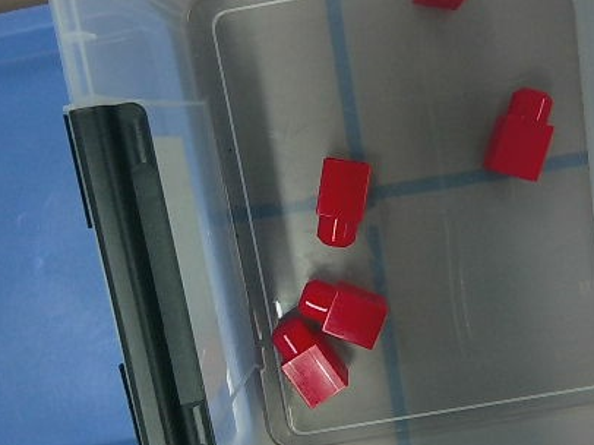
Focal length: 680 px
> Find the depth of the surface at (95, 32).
Around 31.9 cm.
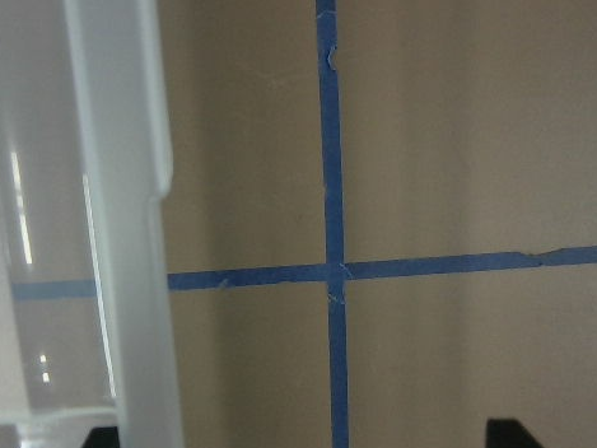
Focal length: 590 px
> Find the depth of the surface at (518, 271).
Around 34.1 cm.
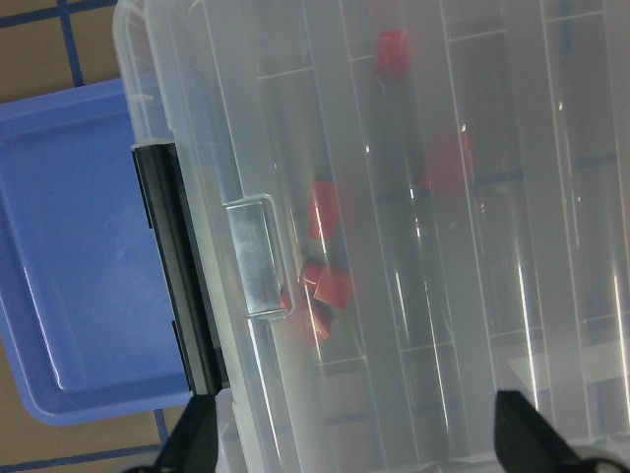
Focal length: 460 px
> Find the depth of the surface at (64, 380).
Around 50.3 cm.
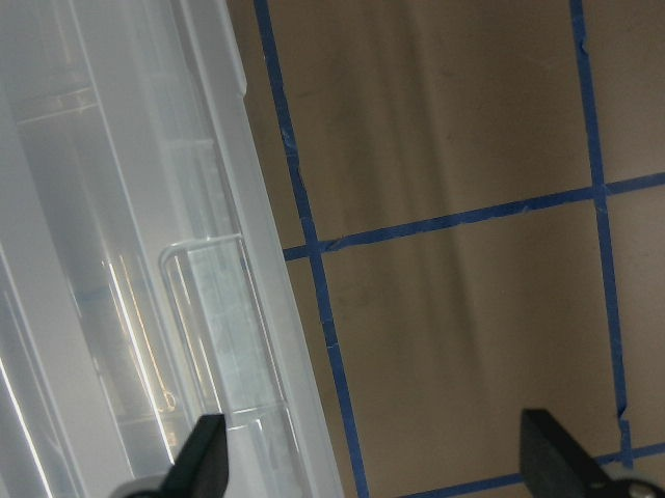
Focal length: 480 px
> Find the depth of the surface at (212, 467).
Around 13.0 cm.
